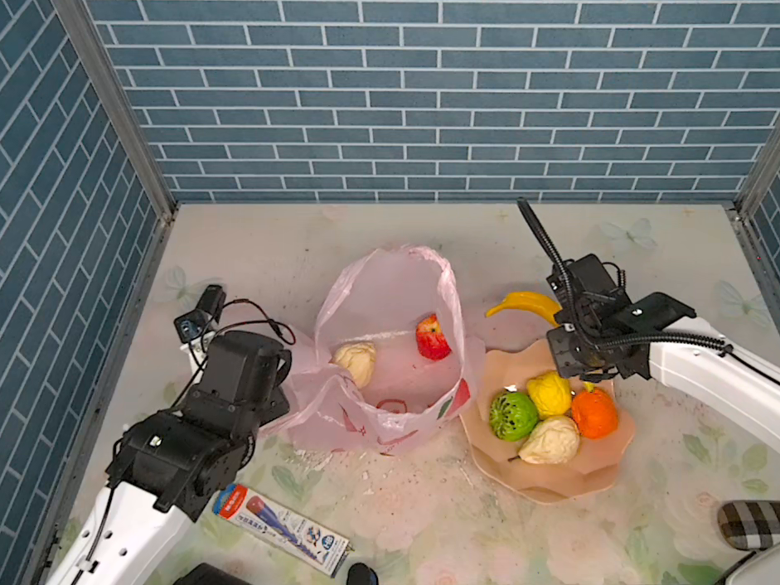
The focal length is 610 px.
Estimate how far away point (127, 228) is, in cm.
113.4
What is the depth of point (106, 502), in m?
0.458
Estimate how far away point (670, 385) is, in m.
0.598
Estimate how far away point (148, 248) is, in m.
1.219
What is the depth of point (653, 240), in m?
1.187
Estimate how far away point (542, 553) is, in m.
0.821
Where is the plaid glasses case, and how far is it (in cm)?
(744, 524), 81.1 cm
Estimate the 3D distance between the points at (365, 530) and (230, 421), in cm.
38.7
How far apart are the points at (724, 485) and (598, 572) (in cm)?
23.4
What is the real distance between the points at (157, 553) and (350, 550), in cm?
39.5
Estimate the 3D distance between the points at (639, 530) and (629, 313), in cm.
38.9
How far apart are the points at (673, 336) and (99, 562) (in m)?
0.516
